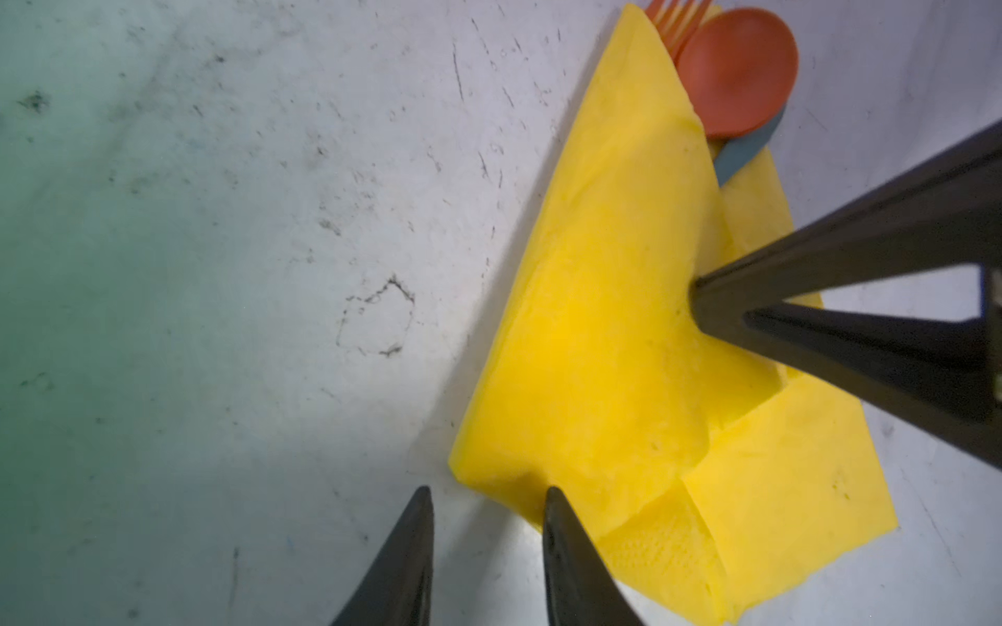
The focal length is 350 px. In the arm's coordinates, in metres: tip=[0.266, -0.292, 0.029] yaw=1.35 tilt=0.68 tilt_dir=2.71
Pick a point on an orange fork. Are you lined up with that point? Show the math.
Orange fork: at (669, 27)
Going straight down, the gripper lands at: (484, 501)
Error right in the image: about 0.070 m
Error up in the image: about 0.155 m
Image right, in the arm's axes = (cos(yaw), sin(yaw)) = (cos(1.35), sin(1.35)) = (0.219, 0.976)
Image up, in the arm's axes = (-sin(yaw), cos(yaw)) = (-0.976, 0.219)
Move = error right * image right + error up * image up = 0.070 * (0.219, 0.976) + 0.155 * (-0.976, 0.219) = (-0.136, 0.102) m
New position = tip + move = (0.266, -0.292) + (-0.136, 0.102) = (0.130, -0.190) m
Length of the move = sqrt((-0.136)^2 + 0.102^2) = 0.170 m
Lined up (within 0.02 m)? 0.170 >= 0.02, so no
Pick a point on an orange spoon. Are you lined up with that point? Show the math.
Orange spoon: at (739, 55)
Going straight down, the gripper lands at: (484, 501)
Error right in the image: about 0.092 m
Error up in the image: about 0.142 m
Image right, in the arm's axes = (cos(yaw), sin(yaw)) = (cos(1.35), sin(1.35)) = (0.219, 0.976)
Image up, in the arm's axes = (-sin(yaw), cos(yaw)) = (-0.976, 0.219)
Move = error right * image right + error up * image up = 0.092 * (0.219, 0.976) + 0.142 * (-0.976, 0.219) = (-0.118, 0.121) m
New position = tip + move = (0.266, -0.292) + (-0.118, 0.121) = (0.148, -0.171) m
Length of the move = sqrt((-0.118)^2 + 0.121^2) = 0.169 m
Lined up (within 0.02 m)? 0.169 >= 0.02, so no
